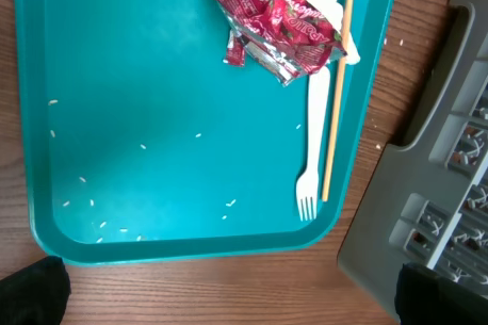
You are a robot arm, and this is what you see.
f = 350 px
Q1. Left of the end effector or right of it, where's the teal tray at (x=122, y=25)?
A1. left

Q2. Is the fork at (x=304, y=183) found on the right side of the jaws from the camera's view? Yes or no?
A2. yes

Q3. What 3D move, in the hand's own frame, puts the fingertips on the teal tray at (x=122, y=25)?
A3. left by 0.085 meters, up by 0.044 meters, forward by 0.209 meters

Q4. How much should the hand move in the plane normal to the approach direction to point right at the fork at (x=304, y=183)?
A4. right by 0.074 meters, down by 0.115 meters

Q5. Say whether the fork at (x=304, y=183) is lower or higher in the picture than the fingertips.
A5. higher

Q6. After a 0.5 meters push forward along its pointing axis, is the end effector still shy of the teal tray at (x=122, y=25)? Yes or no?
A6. no

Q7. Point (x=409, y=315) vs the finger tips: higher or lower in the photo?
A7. lower

